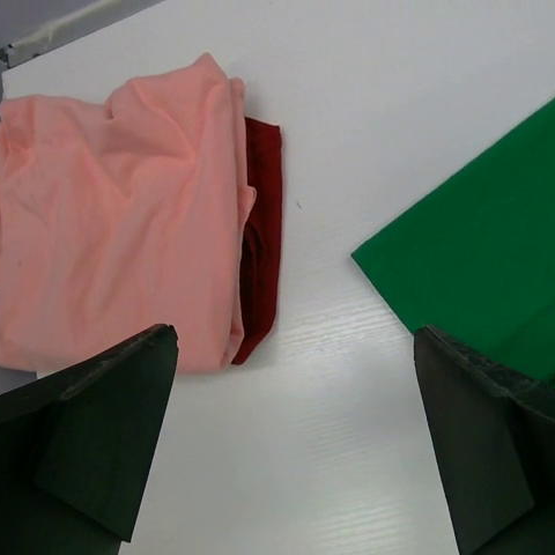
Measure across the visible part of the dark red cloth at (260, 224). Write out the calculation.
Actual size ≈ 18.8 cm
Edge pixels: (254, 348), (266, 124)
Size in the image = √((266 - 254)² + (348 - 124)²) = 224 px
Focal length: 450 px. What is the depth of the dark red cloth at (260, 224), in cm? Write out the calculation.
Depth = focal length × actual size / size in the image = 450 × 18.8 / 224 = 37.8 cm
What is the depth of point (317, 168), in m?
0.38
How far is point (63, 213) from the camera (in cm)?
37.1
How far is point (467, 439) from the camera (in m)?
0.10
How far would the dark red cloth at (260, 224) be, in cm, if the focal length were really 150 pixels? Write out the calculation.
Depth = focal length × actual size / size in the image = 150 × 18.8 / 224 = 12.6 cm
